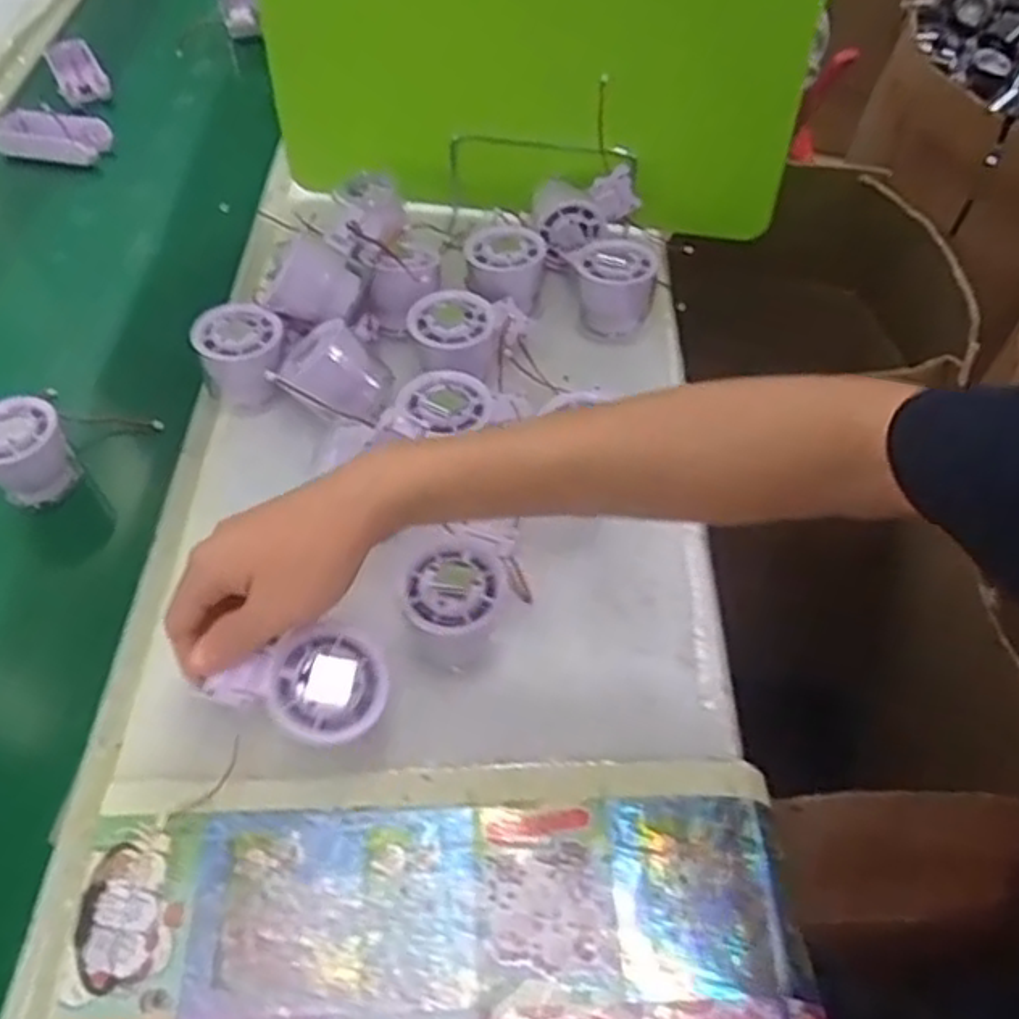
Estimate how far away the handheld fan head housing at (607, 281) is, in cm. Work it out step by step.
Endpoints: (612, 235), (612, 341)
True size ≈ 7.8 cm
Size in pixels = 341 - 235 = 106 px
Focal length ≈ 940 px
Distance from the camera = focal length × true size / size in pixels = 940 × 7.8 / 106 = 69.2 cm
